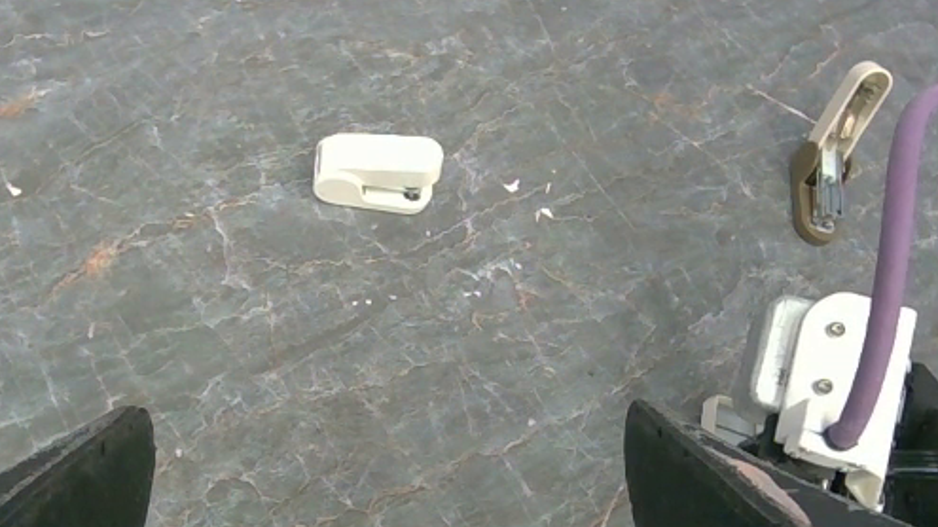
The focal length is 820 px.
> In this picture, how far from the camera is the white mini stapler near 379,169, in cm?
42.3 cm or so.
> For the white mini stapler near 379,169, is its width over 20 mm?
Yes
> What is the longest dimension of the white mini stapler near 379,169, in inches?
Maybe 2.5 in.
